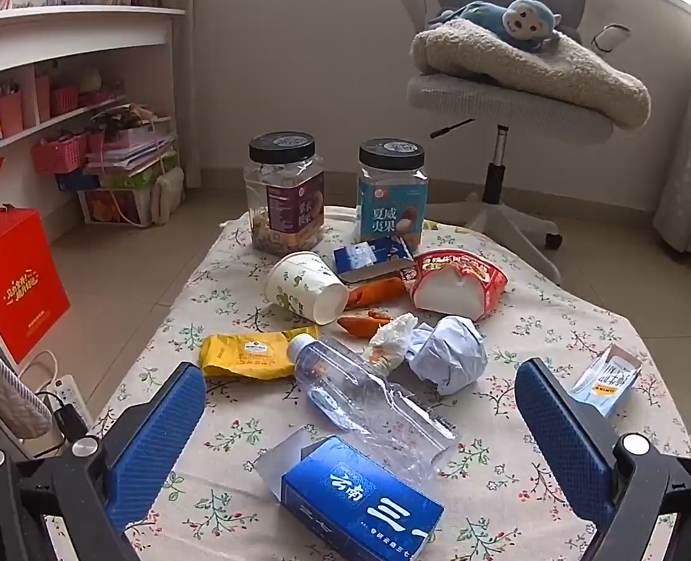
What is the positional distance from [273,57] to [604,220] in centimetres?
149.6

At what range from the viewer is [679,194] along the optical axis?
3.405 ft

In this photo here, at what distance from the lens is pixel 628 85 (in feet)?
1.832

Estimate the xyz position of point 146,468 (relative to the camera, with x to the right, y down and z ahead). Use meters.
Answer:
(-0.047, 0.045, 0.073)

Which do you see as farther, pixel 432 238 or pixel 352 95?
pixel 352 95

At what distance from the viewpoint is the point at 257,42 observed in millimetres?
1150

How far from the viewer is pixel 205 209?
1.338 metres

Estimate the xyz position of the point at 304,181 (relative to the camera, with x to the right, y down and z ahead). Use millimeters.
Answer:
(-57, -134, 504)

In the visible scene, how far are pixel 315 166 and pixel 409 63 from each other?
91.9 cm

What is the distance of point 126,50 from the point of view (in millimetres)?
1067

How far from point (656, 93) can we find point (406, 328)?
1.606m

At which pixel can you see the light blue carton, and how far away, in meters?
(609, 382), 0.318 meters

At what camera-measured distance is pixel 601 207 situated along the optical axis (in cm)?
133.7

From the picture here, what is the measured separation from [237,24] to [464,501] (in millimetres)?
1471

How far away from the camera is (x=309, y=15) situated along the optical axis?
108.9 centimetres

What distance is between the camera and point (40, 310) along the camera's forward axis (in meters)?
0.721

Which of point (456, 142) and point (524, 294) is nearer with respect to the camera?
point (524, 294)

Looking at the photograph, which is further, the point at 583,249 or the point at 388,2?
the point at 583,249
